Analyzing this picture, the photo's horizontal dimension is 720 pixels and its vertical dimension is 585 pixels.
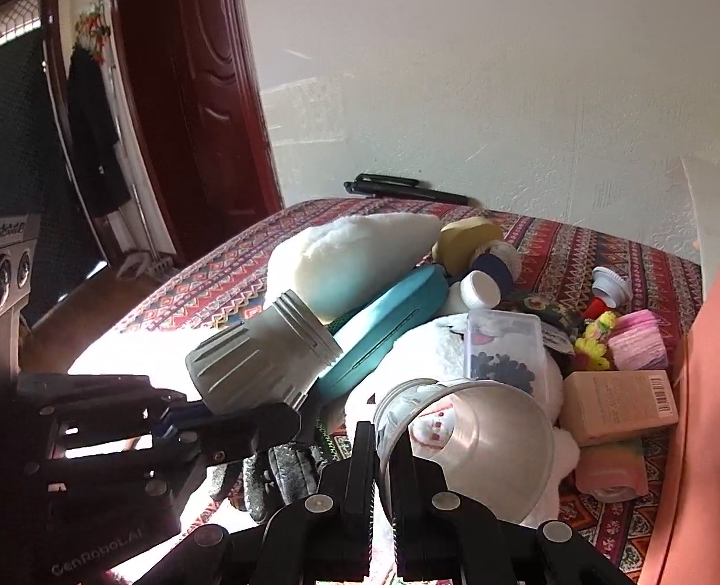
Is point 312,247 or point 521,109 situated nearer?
point 312,247

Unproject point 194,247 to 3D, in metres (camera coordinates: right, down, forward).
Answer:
(-0.833, -0.249, 1.675)

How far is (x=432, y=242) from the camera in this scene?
1.299 ft

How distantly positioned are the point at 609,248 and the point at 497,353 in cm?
48.5

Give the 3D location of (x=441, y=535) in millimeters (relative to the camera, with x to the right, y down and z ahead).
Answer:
(18, 53, 65)

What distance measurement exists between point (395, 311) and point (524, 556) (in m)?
0.25

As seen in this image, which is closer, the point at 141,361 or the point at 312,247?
the point at 312,247

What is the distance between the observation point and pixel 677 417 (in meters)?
0.20

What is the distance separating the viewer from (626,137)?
49.2cm

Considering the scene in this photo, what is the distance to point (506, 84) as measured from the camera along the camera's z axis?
58.0 centimetres

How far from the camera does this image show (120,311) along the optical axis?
58.32 inches

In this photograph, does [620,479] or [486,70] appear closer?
[620,479]

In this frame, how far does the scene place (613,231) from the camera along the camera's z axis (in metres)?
0.59

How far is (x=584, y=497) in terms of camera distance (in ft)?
0.67

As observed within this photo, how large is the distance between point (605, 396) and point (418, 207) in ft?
1.85

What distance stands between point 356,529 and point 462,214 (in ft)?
2.17

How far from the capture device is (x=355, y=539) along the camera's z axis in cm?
6.5

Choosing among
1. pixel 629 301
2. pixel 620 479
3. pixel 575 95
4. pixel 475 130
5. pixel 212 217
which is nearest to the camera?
pixel 620 479

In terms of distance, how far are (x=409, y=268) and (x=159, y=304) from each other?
1.438 feet

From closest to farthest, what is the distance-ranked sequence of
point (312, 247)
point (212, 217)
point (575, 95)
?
point (312, 247) < point (575, 95) < point (212, 217)

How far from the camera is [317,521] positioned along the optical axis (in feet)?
0.22

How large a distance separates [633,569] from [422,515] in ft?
0.79

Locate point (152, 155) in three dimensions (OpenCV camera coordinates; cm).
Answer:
(-96.6, -67.1, 139.5)
